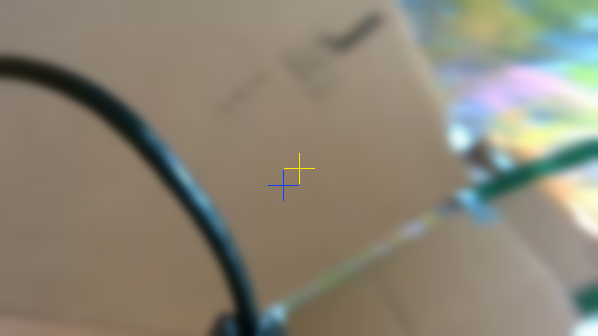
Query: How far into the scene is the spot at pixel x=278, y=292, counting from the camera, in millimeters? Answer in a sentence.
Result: The spot at pixel x=278, y=292 lies at roughly 1061 millimeters from the camera.
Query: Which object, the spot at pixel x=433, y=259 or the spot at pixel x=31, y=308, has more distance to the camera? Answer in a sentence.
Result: Comparing how far the spot at pixel x=433, y=259 and the spot at pixel x=31, y=308 are from the camera, the farther is the spot at pixel x=433, y=259.
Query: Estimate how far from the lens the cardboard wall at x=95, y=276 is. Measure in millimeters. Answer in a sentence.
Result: The z-distance from the camera to the cardboard wall at x=95, y=276 is 701 millimeters.
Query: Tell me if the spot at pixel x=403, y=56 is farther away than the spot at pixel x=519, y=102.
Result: No
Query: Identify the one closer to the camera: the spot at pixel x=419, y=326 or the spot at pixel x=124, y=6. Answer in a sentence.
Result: Weighing the spot at pixel x=419, y=326 against the spot at pixel x=124, y=6 for camera distance, the nearer is the spot at pixel x=124, y=6.
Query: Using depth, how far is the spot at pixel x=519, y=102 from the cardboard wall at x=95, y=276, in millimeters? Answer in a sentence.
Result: The straight-line distance between the spot at pixel x=519, y=102 and the cardboard wall at x=95, y=276 is 1012 millimeters.
